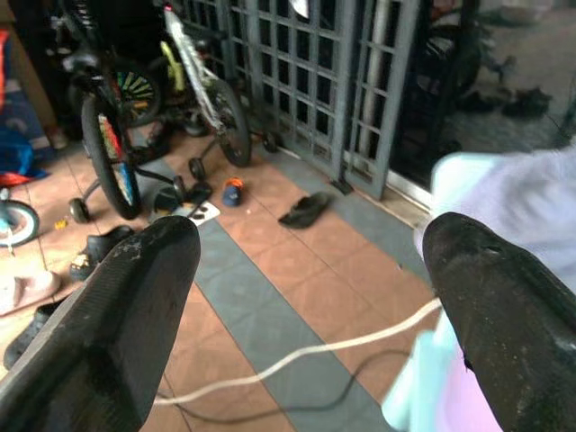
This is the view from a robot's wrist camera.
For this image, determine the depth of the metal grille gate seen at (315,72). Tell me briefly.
About 1.34 m.

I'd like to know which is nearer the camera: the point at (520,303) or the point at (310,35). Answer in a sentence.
The point at (520,303) is in front.

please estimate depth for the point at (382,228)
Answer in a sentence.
Its depth is about 1.25 m.

